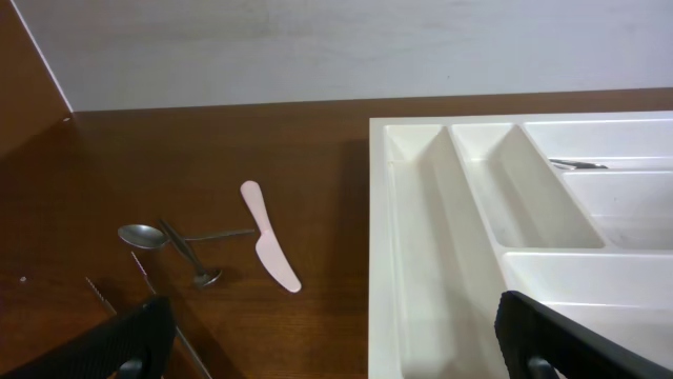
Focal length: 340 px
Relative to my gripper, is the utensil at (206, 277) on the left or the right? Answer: Left
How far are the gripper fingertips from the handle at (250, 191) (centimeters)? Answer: 32.5cm
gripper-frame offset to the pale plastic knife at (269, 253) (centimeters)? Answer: Left by 6.5cm, then down by 12.3cm, then forward by 19.2cm
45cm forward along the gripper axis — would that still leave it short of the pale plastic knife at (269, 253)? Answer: No
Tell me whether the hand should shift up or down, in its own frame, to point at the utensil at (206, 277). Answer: Down
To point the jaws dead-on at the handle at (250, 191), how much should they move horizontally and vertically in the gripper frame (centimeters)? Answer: Left by 10.3cm, then down by 10.6cm
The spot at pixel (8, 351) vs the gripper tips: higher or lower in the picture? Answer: Lower
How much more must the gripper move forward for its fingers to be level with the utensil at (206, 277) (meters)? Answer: 0.166m
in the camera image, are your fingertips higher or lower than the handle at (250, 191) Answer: Lower
